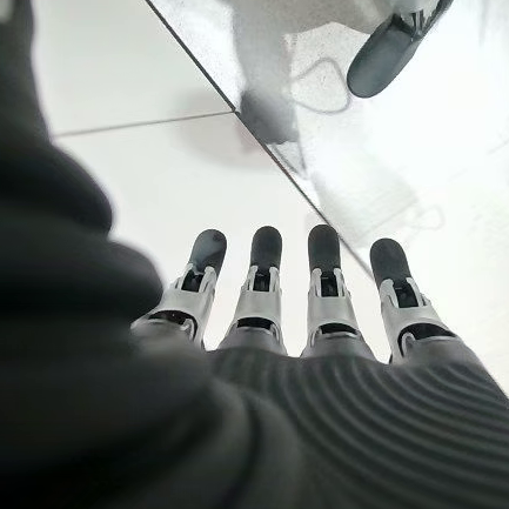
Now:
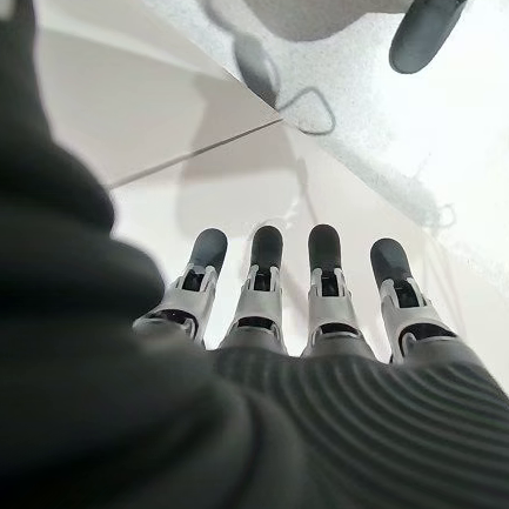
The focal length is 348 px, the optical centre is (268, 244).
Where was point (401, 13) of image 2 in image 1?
[366, 34]
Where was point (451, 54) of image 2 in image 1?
[402, 87]
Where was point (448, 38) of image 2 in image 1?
[401, 71]
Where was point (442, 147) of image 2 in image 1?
[380, 171]
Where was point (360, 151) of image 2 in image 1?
[307, 158]
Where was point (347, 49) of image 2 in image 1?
[310, 60]
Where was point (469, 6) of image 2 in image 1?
[425, 45]
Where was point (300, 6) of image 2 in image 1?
[273, 7]
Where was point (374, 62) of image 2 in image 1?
[332, 78]
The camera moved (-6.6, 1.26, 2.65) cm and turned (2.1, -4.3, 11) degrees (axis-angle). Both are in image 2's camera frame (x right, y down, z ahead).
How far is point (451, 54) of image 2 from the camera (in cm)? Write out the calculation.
In image 1: (402, 87)
Lens distortion: small
Without the rotation = (402, 87) rotated by (-2.1, 4.3, -11) degrees = (398, 73)
Shift in x = 398 - 451 = -53 px
Pixels from centre = 398 - 268 = 130 px
Depth = (focal length * move right - pixels from centre * move ahead) / shift = (348 * (-6.6) - 130 * 2.65) / (-53) = (-2296.8 - 344.5) / (-53) = -2641.3 / (-53) = 49.8 cm
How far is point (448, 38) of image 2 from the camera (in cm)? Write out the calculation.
In image 1: (401, 71)
Lens distortion: small
Without the rotation = (401, 71) rotated by (-2.1, 4.3, -11) degrees = (394, 57)
Shift in x = 394 - 448 = -54 px
Pixels from centre = 394 - 268 = 126 px
Depth = (focal length * move right - pixels from centre * move ahead) / shift = (348 * (-6.6) - 126 * 2.65) / (-54) = (-2296.8 - 333.9) / (-54) = -2630.7 / (-54) = 48.7 cm
